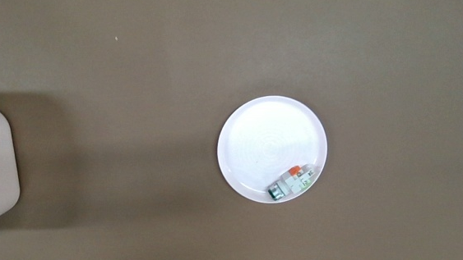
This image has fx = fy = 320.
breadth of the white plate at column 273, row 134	18.4cm
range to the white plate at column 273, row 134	54.7cm
